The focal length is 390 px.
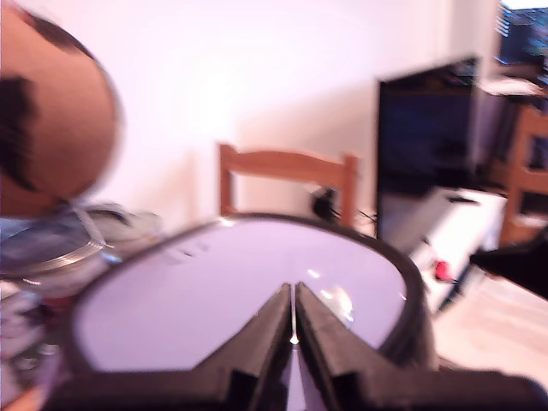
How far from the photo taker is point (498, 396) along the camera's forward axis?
2.03 inches

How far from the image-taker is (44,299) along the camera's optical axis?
18.42 inches

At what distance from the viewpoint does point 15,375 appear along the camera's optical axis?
43.4 cm

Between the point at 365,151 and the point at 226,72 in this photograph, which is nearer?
the point at 226,72

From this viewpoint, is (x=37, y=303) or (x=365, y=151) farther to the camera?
(x=365, y=151)

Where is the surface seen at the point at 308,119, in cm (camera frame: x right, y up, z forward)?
(9.0, 24.4, 110.9)

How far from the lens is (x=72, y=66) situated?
41.2cm

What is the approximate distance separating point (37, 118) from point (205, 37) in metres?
0.49

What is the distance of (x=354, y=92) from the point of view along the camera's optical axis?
125.4 cm

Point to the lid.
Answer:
[223,290]

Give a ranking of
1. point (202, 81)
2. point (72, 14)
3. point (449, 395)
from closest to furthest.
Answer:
1. point (449, 395)
2. point (72, 14)
3. point (202, 81)

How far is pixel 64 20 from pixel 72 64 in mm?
260

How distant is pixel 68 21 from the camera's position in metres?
0.61

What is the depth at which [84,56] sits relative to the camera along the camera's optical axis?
42.5 cm

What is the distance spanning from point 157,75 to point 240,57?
0.722 ft

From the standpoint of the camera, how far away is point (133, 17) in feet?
2.24

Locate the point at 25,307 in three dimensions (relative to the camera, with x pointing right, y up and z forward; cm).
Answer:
(-29.0, -11.9, 44.7)

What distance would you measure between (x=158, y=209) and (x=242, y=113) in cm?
30.2
